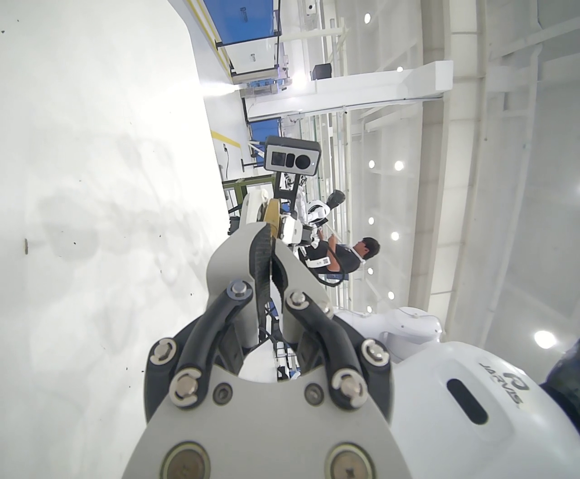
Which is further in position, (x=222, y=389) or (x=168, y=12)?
(x=168, y=12)

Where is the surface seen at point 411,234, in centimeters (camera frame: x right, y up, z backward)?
(256.6, 13.9, -397.2)

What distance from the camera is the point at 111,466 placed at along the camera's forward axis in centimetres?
16.8

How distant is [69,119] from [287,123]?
5708 millimetres

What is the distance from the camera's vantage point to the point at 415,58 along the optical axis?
10.083ft

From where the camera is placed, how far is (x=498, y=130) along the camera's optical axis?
2.35m

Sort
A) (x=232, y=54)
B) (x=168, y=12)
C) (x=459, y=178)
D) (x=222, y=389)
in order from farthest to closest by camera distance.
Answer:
(x=232, y=54) → (x=459, y=178) → (x=168, y=12) → (x=222, y=389)

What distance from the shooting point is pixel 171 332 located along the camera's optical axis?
304 mm

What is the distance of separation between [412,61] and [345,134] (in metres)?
1.98

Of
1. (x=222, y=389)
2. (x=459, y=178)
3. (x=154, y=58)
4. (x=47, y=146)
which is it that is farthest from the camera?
(x=459, y=178)

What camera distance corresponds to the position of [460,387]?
291mm

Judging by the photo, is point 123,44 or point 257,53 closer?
point 123,44

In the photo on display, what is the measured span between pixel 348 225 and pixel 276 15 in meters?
4.37

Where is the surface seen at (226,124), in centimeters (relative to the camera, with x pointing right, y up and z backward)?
(-80.7, 197.6, -361.0)

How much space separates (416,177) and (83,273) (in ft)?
14.66

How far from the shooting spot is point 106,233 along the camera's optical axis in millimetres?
212

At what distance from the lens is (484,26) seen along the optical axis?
2.20 meters

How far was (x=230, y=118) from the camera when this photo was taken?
3.96m

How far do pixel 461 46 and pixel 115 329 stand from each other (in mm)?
4133

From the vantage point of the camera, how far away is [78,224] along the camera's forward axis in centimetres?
18.2

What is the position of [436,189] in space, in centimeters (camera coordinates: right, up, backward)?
(255.7, 82.3, -330.6)

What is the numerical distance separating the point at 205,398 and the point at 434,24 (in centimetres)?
459.5

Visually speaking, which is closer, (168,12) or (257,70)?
(168,12)
